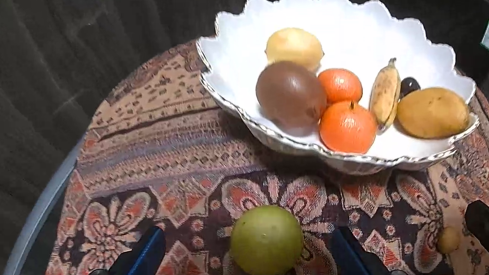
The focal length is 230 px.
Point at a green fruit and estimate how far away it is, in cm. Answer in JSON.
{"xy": [268, 240], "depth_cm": 12.6}
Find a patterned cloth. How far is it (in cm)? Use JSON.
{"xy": [163, 159], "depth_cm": 21.2}
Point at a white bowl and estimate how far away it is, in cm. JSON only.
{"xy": [359, 38], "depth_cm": 24.6}
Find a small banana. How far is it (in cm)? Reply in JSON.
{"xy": [386, 86], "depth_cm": 18.6}
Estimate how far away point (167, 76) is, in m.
0.28
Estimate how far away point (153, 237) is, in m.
0.10
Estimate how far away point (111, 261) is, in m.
0.16
